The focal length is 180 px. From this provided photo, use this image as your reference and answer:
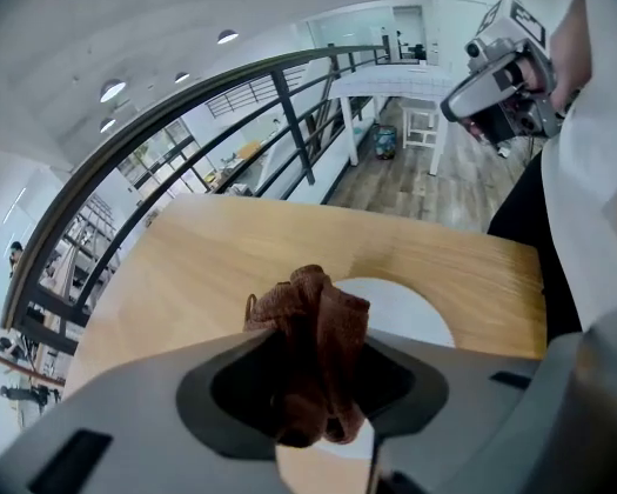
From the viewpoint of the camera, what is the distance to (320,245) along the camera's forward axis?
0.301 metres

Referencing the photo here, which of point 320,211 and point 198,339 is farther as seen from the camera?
point 320,211

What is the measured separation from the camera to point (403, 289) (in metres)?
0.223

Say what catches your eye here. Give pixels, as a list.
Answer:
- cloth (320, 314)
- plate (413, 312)

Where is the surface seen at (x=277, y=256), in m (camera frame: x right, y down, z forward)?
(-0.054, 0.018, 0.308)

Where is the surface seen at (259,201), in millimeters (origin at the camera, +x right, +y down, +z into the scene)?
(-122, -112, 421)

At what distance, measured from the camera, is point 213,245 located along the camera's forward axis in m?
0.373

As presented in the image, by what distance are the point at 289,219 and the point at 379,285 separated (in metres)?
0.213

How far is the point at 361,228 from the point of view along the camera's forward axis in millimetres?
299

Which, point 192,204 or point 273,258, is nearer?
point 273,258

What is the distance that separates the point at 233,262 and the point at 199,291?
0.292 feet

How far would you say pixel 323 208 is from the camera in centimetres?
34.9

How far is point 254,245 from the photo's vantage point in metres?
0.339

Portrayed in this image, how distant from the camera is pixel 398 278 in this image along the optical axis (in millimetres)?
237

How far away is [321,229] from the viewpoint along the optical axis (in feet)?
1.048

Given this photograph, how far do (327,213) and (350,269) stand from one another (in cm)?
13.0

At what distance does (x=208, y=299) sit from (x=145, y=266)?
0.316 m
